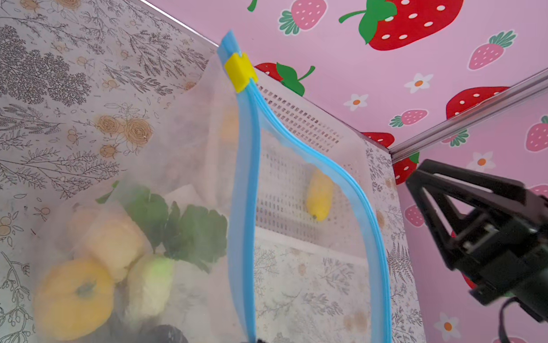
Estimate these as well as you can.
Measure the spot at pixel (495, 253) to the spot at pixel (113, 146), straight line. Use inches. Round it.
I'd say 18 in.
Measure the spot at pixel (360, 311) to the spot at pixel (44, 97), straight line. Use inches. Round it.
I'd say 26 in.
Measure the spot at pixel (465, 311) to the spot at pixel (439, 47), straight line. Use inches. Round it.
I'd say 23 in.
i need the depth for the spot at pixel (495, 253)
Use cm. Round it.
About 24 cm from the camera.
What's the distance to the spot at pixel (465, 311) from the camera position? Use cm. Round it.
That's 75 cm.
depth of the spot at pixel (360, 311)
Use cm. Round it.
Around 62 cm.
